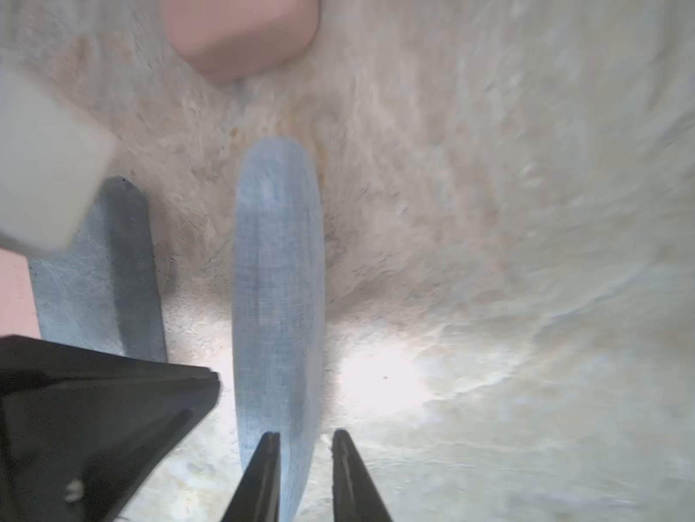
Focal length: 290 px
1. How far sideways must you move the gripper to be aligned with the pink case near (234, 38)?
Left by 34 millimeters.
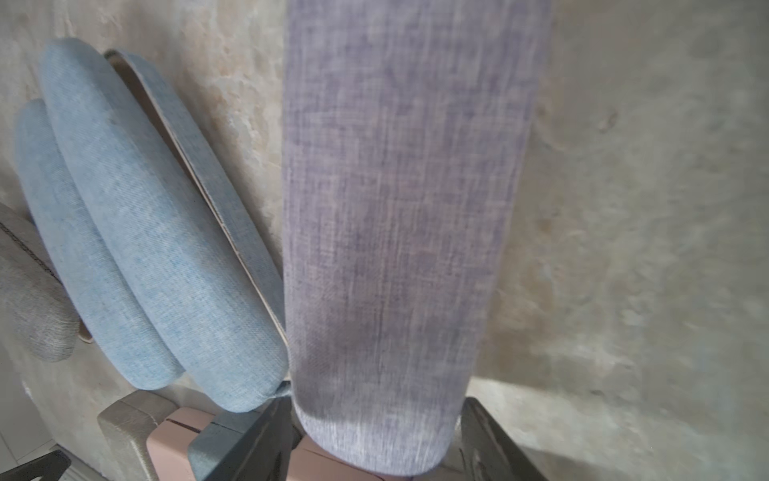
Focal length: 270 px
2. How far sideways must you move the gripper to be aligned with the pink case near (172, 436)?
Left by 147 millimeters.
